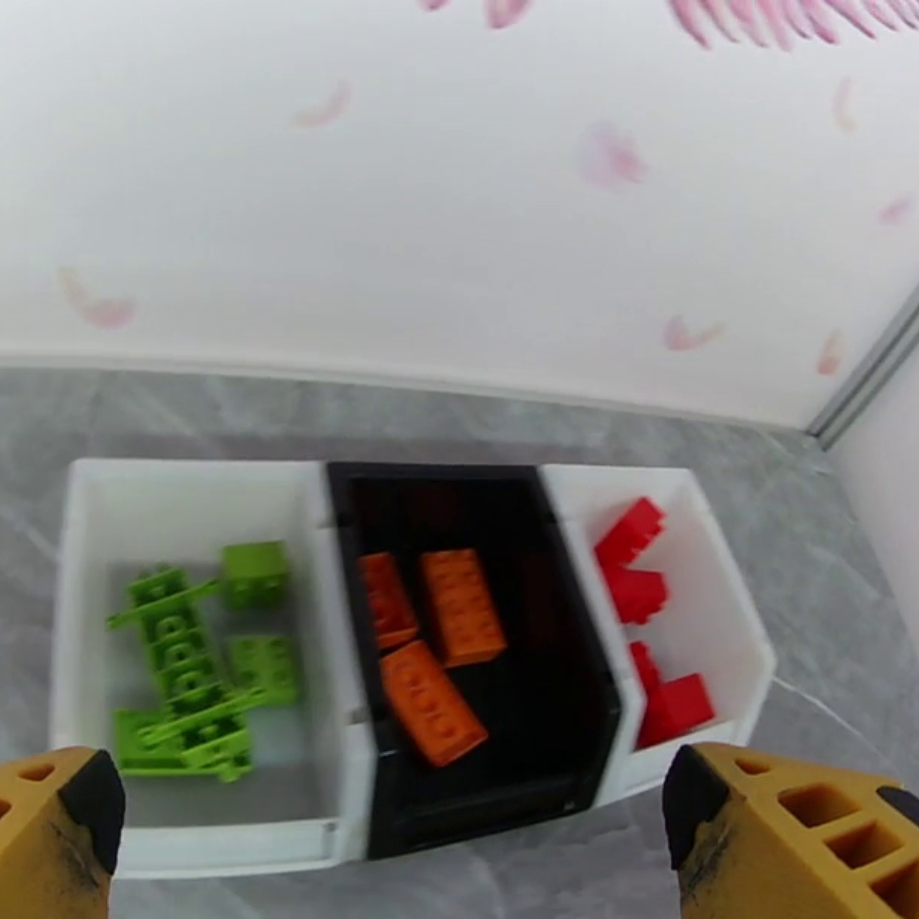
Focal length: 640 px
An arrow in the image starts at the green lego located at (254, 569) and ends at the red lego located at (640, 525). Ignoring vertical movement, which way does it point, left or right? Right.
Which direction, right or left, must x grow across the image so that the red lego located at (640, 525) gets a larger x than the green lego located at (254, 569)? Right.
